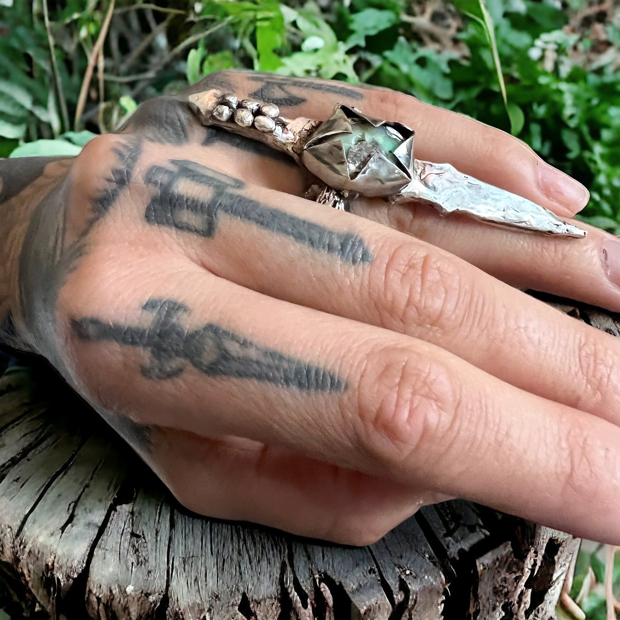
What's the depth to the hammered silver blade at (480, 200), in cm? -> ~16.0 centimeters
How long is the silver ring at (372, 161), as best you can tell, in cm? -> ~8.0 centimeters
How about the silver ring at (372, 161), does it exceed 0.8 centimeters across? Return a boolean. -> True
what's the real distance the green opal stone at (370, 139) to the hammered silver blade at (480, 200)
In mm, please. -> ~25 millimeters
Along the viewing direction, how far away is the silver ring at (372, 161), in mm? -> ~151 millimeters
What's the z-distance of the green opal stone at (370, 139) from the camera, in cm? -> ~15.2 centimeters
